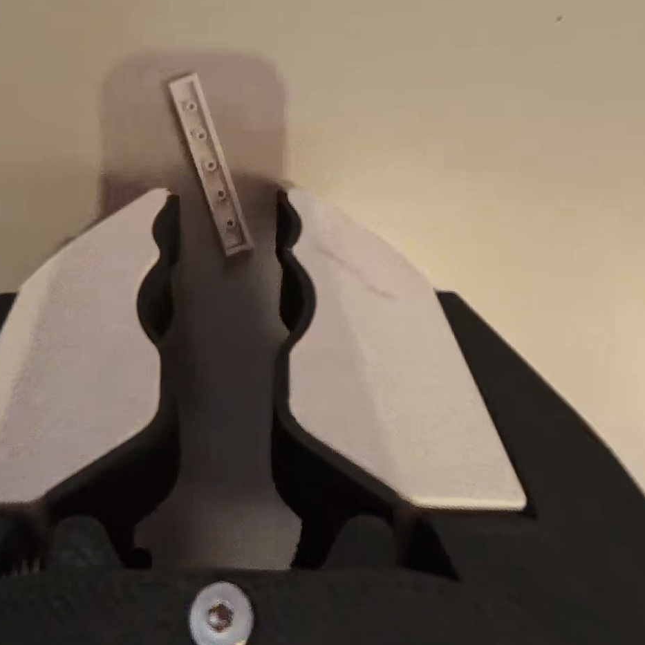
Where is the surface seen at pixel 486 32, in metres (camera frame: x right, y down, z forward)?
(0.041, -0.075, 0.141)

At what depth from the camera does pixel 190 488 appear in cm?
15.8

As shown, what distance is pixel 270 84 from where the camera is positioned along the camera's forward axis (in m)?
0.139

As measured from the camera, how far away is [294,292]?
0.103m

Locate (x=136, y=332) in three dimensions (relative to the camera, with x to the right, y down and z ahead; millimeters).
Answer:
(-29, 1, 84)

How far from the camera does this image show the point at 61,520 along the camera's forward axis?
0.209 ft

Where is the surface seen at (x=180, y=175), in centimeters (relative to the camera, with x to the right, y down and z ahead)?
(-3.9, -4.0, 14.2)

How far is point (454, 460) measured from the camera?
7.5 cm

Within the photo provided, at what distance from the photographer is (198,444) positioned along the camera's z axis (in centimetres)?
15.6

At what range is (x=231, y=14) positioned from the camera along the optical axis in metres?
0.134

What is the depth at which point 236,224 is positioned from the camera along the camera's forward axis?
145mm

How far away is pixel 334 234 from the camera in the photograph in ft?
0.360
